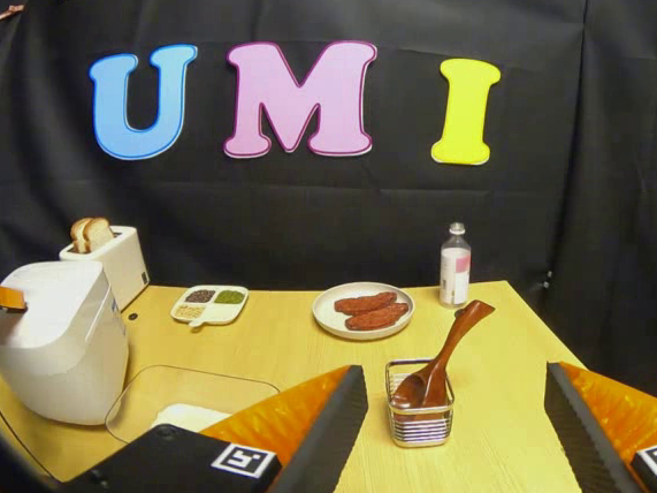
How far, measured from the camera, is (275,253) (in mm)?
942

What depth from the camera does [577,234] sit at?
894 millimetres

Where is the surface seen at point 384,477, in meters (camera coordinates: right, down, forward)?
(0.034, 0.310, 0.355)

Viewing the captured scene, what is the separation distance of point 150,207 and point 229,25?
54.2 centimetres

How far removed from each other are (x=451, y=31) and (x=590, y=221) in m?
0.725

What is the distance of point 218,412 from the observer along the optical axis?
1.581 feet

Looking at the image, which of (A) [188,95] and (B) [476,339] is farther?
(A) [188,95]

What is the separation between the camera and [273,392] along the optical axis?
0.530 metres

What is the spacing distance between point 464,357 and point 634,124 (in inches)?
31.72

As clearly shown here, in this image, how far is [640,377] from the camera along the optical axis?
2.174ft

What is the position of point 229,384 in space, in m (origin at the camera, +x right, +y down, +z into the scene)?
(-0.177, 0.249, 0.551)

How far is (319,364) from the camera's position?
23.40 inches

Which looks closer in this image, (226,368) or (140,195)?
(226,368)

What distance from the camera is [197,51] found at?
2.482 ft

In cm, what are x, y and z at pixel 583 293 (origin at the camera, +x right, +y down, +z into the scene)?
(72.0, 17.8, 87.5)

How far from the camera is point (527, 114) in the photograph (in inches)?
32.70

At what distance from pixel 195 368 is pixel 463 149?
0.828 m

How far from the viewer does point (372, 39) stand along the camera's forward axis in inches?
30.16

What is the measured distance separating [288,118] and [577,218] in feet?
2.835

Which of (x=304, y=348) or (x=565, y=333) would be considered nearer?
(x=304, y=348)

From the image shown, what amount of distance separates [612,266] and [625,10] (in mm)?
890
